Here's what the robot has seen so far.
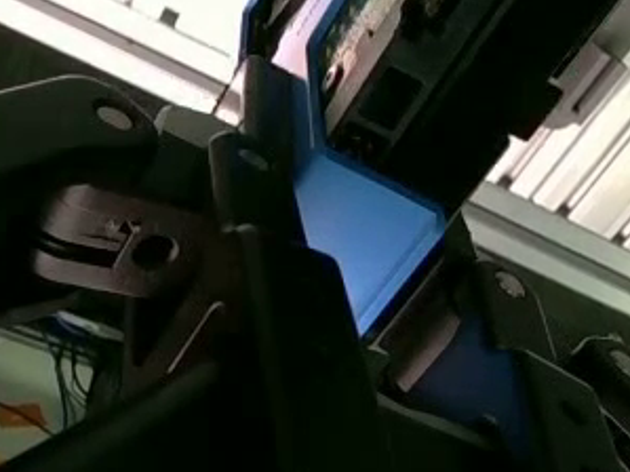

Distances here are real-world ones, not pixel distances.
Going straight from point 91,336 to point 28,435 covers 0.324m.
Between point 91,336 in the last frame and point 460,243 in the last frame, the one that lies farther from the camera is point 91,336 in the last frame.
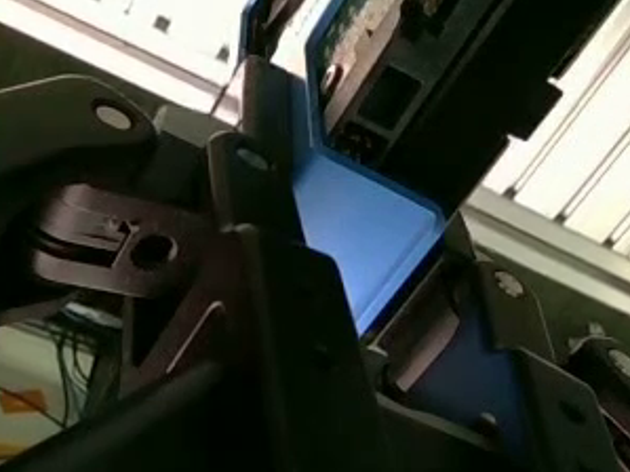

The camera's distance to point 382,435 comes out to 0.080m.
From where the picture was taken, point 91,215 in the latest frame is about 0.103m away.
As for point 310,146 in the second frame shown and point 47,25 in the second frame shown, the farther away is point 47,25 in the second frame shown.
